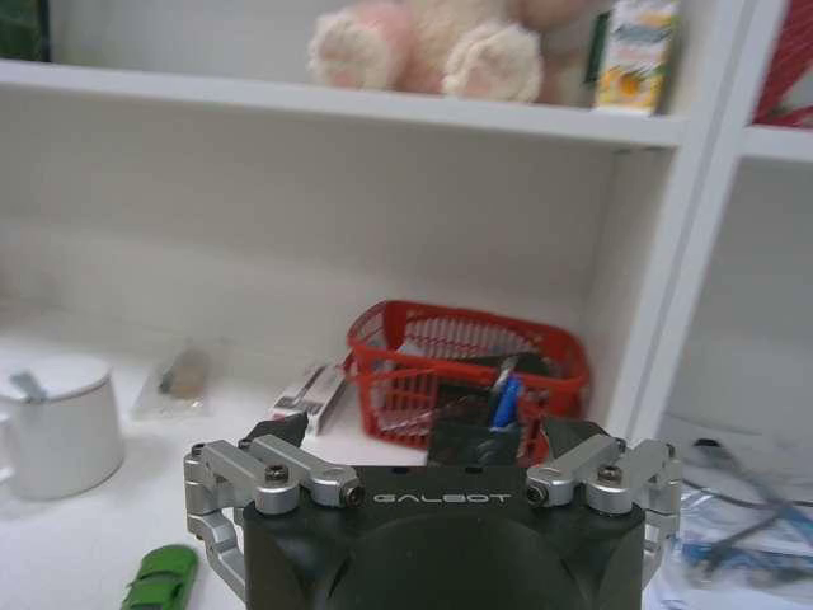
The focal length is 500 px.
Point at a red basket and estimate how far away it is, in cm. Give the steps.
Pixel: (399, 381)
Endpoints: (356, 367), (582, 397)
Size in pixels = sqrt((582 - 356)**2 + (397 - 367)**2) = 228 px
Actual size ~ 23.5 cm
Distance from the camera = focal length * actual size / size in pixels = 500 * 23.5 / 228 = 51.5 cm
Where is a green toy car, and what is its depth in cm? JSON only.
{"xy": [161, 585], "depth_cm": 32.9}
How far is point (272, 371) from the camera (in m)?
0.68
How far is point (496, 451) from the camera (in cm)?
39.1
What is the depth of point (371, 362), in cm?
50.7
